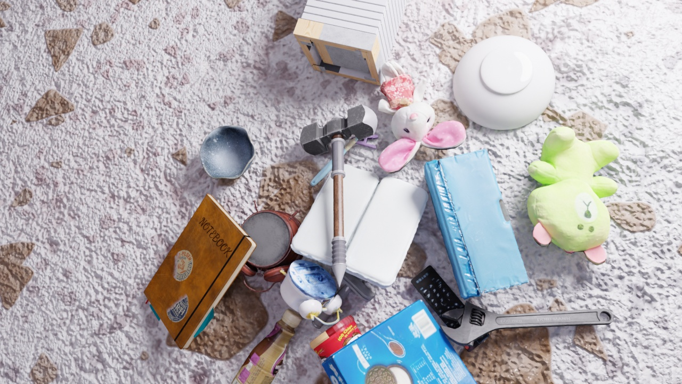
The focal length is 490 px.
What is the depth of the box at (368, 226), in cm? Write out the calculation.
Edges: (313, 202), (411, 242)
Real size ≈ 18.2 cm
Apparent size = √((411 − 313)² + (242 − 202)²) = 106 px
Depth = focal length × real size / apparent size = 490 × 18.2 / 106 = 84.1 cm
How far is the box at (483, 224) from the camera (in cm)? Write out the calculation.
Edges: (452, 156), (495, 290)
Real size ≈ 23.5 cm
Apparent size = √((495 − 452)² + (290 − 156)²) = 141 px
Depth = focal length × real size / apparent size = 490 × 23.5 / 141 = 81.7 cm
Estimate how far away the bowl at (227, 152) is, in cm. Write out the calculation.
Edges: (199, 152), (254, 152)
Real size ≈ 10.6 cm
Apparent size = 254 − 199 = 55 px
Depth = focal length × real size / apparent size = 490 × 10.6 / 55 = 94.4 cm
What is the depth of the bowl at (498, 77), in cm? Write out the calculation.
Edges: (452, 82), (555, 82)
Real size ≈ 18.1 cm
Apparent size = 555 − 452 = 103 px
Depth = focal length × real size / apparent size = 490 × 18.1 / 103 = 86.1 cm
